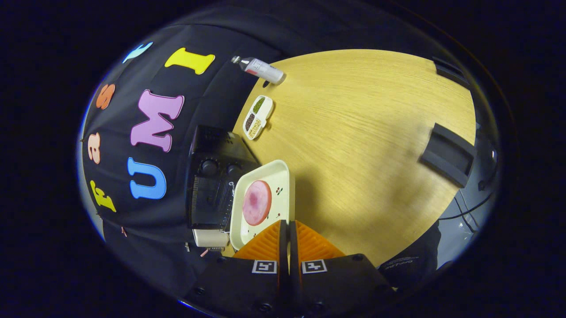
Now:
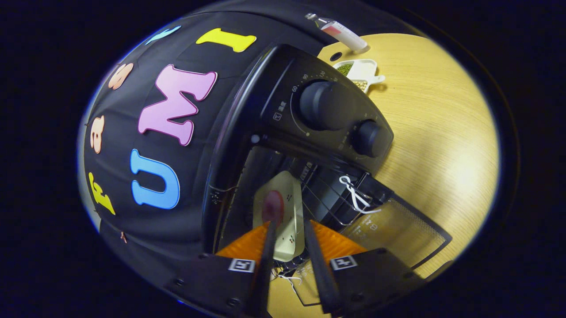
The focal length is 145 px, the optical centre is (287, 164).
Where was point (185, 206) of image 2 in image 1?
[170, 196]
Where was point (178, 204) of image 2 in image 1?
[165, 194]
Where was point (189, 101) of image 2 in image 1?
[166, 120]
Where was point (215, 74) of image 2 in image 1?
[182, 97]
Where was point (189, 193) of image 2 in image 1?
[173, 184]
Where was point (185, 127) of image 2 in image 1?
[166, 139]
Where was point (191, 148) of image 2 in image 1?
[171, 153]
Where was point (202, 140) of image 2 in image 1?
[178, 147]
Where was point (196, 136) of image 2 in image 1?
[174, 144]
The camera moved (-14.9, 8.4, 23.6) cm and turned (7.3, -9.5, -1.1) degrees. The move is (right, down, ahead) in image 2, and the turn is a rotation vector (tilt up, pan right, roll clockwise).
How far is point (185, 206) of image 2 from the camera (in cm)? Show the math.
Match in image 1: (170, 196)
Lens distortion: too large to triangulate
Depth ≈ 56.5 cm
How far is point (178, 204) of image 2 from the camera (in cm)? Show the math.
Match in image 1: (165, 194)
Lens distortion: too large to triangulate
Depth ≈ 54.7 cm
